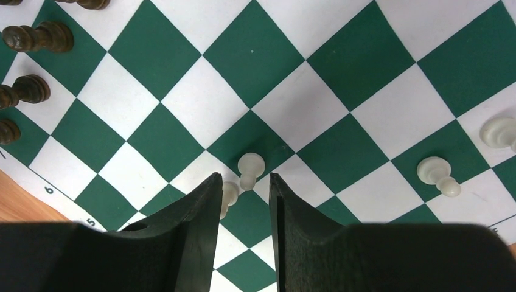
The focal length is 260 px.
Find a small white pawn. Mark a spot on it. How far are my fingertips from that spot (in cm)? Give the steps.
Where the fingertips would meet: pixel (245, 179), depth ≈ 14.9 cm
Small white pawn: pixel (434, 167), depth ≈ 13.7 cm
Forward = object depth − fingertip depth = 13.7 − 14.9 = -1.2 cm
Right of the fingertips ≈ 10.0 cm
Down from the fingertips ≈ -0.7 cm
Total distance = √(forward² + right² + down²) = √((-1.2)² + 10.0² + (-0.7)²) = 10.1 cm
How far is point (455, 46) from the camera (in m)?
0.12
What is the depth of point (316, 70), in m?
0.13
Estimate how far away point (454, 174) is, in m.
0.14
